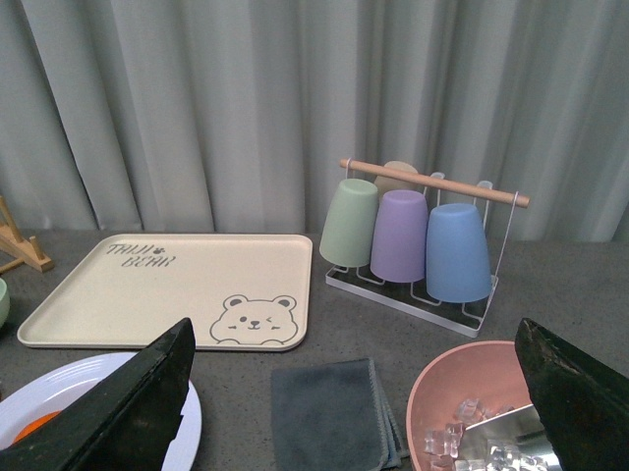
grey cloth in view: 1
